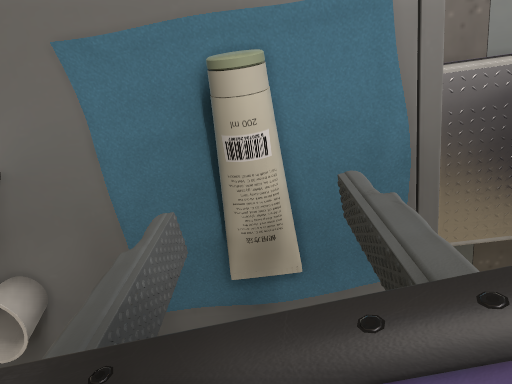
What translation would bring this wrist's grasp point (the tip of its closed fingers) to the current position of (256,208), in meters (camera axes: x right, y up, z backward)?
(-0.001, -0.001, -0.094)

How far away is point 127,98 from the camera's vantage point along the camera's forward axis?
0.279m

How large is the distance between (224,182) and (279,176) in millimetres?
41

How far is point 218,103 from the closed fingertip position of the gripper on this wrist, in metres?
0.094

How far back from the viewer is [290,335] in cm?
6.7

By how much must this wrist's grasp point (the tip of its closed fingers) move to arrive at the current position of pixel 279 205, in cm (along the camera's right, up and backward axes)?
(1.6, 0.1, -9.7)

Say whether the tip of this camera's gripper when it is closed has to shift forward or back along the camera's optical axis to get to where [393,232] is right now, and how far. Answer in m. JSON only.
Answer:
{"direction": "back", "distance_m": 0.072}

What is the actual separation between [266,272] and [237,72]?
170 millimetres

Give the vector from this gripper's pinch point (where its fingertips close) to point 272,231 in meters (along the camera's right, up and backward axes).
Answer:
(0.011, -0.020, -0.108)

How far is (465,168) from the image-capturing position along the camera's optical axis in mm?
1010

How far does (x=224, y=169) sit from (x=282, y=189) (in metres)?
0.046

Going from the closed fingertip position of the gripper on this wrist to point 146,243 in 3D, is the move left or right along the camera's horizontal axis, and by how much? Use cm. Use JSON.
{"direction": "left", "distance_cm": 4.7}

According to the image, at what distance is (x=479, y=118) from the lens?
3.167 feet

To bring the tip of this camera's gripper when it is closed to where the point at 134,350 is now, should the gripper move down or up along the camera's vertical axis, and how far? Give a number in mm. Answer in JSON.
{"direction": "down", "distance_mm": 20}

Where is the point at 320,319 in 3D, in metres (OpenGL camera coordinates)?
(0.012, -0.024, -0.069)

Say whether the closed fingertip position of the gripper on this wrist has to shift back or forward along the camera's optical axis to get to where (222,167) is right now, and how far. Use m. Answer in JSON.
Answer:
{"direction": "forward", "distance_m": 0.083}

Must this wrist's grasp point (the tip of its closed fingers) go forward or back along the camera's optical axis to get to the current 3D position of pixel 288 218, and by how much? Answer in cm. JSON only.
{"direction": "forward", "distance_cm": 10.7}

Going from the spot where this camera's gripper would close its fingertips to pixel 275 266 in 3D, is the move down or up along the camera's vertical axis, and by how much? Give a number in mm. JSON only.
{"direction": "down", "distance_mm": 52}

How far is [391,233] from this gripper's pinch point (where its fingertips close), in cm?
8.2

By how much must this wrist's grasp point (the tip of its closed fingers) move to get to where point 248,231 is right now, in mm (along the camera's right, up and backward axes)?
(-8, -20, -107)
